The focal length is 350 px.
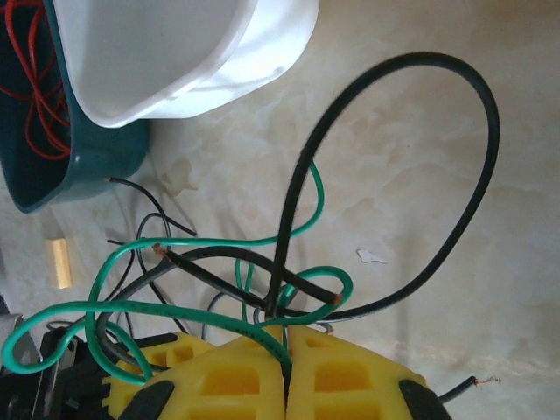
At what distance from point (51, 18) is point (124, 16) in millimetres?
46

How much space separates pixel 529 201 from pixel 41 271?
560 millimetres

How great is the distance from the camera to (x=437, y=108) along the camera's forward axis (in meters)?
0.151

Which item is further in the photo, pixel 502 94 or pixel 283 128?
pixel 283 128

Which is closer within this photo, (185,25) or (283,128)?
(283,128)

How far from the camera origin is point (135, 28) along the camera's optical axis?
24.7 centimetres

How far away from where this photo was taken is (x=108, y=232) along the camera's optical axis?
13.61 inches

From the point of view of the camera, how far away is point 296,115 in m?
0.196

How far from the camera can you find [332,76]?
0.179m

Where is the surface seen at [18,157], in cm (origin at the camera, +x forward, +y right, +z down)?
(32.4, -24.9, -5.4)

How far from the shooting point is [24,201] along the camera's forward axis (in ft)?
1.001

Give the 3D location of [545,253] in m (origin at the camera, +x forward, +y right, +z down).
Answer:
(0.134, 0.105, 0.016)

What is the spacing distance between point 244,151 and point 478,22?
0.139 meters

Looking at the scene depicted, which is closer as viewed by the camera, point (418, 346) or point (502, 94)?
point (502, 94)

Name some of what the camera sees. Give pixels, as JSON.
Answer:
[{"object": "green cable", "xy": [188, 311]}, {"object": "black cable", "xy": [287, 217]}]

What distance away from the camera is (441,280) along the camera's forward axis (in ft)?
0.523

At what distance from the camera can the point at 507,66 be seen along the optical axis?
13.4 cm

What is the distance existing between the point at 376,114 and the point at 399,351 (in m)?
0.121
